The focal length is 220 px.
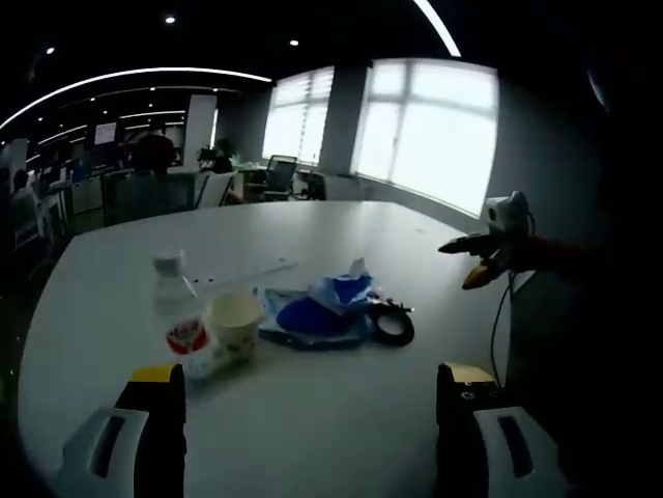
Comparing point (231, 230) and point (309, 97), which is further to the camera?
point (309, 97)

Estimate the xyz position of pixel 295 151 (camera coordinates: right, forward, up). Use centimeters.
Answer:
(-44.6, 362.6, 203.9)

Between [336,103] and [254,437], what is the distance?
365.9 cm

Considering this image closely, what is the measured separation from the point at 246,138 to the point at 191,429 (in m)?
5.49

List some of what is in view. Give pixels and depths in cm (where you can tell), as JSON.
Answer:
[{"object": "blue tissue pack", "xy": [334, 301], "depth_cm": 37.8}, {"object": "clear water bottle", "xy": [174, 301]}, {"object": "white round table", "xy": [342, 415], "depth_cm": 23.2}, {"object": "coiled black cable", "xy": [393, 326]}, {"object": "paper cup", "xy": [235, 324], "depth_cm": 24.7}]

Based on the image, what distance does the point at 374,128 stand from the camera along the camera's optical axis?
8.076ft

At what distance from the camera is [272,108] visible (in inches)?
146.70

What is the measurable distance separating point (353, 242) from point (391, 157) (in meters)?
2.24

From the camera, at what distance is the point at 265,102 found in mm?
3694

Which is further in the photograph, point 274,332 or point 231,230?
point 231,230

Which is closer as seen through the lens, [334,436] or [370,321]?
[334,436]

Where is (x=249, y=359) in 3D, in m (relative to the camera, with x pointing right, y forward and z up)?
(-0.104, 0.289, -0.139)

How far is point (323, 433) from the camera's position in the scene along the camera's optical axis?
208mm

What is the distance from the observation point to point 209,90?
11.568 ft

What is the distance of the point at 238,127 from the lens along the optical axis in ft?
14.57

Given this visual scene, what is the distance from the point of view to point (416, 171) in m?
2.20

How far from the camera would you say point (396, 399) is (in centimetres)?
25.6

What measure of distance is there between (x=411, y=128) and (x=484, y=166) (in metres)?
0.98
